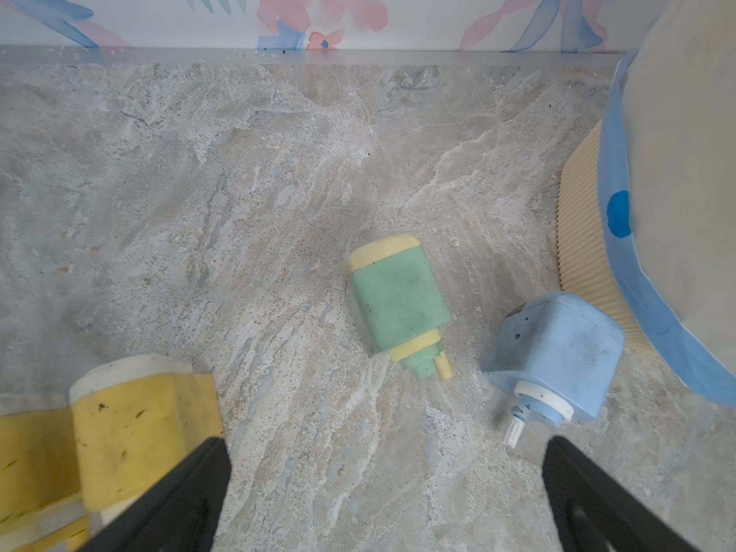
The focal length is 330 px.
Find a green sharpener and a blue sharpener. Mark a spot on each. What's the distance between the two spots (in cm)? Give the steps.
Green sharpener: at (397, 304), depth ≈ 20.2 cm
Blue sharpener: at (555, 355), depth ≈ 20.3 cm
Gap across the image ≈ 10.1 cm
Depth gap = 20.3 - 20.2 = 0.1 cm
Total distance = √(gap across the image² + depth gap²) = √(10.1² + 0.1²) = 10.1 cm
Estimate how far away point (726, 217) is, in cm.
16.3
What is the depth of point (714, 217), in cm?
16.9
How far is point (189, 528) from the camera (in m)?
0.076
